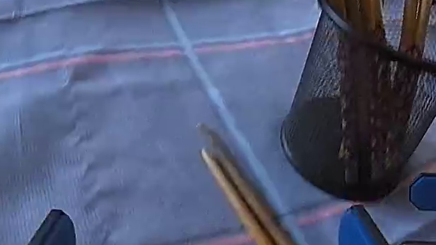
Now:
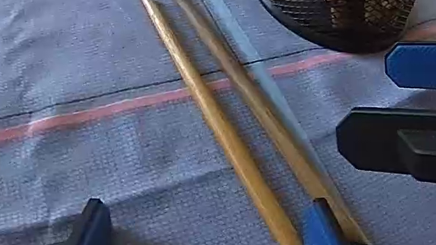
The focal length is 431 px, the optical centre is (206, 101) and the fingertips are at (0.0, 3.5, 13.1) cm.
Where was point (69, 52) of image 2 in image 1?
[139, 204]
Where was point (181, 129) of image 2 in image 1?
out of view
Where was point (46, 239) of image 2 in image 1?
out of view
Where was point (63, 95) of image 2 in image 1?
[140, 242]
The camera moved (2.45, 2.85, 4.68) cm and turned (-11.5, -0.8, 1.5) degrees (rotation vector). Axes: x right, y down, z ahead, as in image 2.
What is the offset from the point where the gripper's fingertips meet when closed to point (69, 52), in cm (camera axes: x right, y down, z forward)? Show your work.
Same point in image 1: (139, 204)
Lens distortion: small
Without the rotation = (139, 204) rotated by (11.5, 0.8, -1.5) degrees = (148, 117)
Parallax in x = 148 − 69 = 79 px
Pixels from centre = 148 − 206 = -58 px
Depth = (focal length × move right − pixels from centre × move ahead) / parallax = (431 × 2.45 − (-58) × 4.68) / 79 = (1055.95 − (-271.44)) / 79 = 1327.39 / 79 = 16.8 cm
Right of the camera ≈ -5.6 cm
Down from the camera ≈ -2.0 cm
From the fingertips = (right, down, depth) − fingertips = (-5.6, -2.0, 16.8) − (0.0, 3.5, 13.1) = (-5.6, -5.5, 3.7) cm
Between the fingers? no
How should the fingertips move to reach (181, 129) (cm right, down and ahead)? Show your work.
Same point in image 1: out of view, so can't triangulate
Depth by eye ≈ 14.5 cm
Right of the camera = (x − centre x) × depth / focal length = (181 − 206) × 14.5 / 431 = -0.8 cm
Down from the camera = (y − centre y) × depth / focal length = (129 − 101) × 14.5 / 431 = 0.9 cm
From the fingertips = (right, down, depth) − fingertips = (-0.8, 0.9, 14.5) − (0.0, 3.5, 13.1) = (-0.8, -2.6, 1.4) cm
Between the fingers? no
